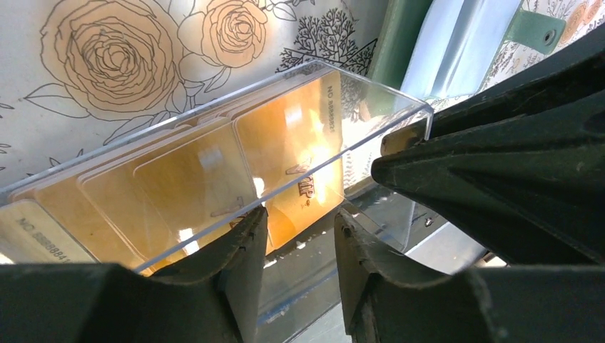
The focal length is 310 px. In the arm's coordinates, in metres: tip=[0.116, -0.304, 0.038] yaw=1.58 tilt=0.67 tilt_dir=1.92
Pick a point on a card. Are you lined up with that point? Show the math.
Card: pixel (112, 191)
Where the gripper would land if lowered vertically: (284, 198)
Gap right in the picture ~ -0.068 m
Gap up in the picture ~ 0.030 m
Picture right, in the arm's axes = (cos(yaw), sin(yaw)) = (cos(1.58), sin(1.58)) = (-0.009, 1.000)
Picture up, in the arm's axes = (-sin(yaw), cos(yaw)) = (-1.000, -0.009)
Move = gap right * picture right + gap up * picture up = -0.068 * (-0.009, 1.000) + 0.030 * (-1.000, -0.009) = (-0.029, -0.068) m
New position = tip + move = (0.116, -0.304) + (-0.029, -0.068) = (0.087, -0.372) m
Length of the move = sqrt((-0.029)**2 + (-0.068)**2) = 0.074 m
Lined up (within 0.02 m)? 0.074 >= 0.02, so no
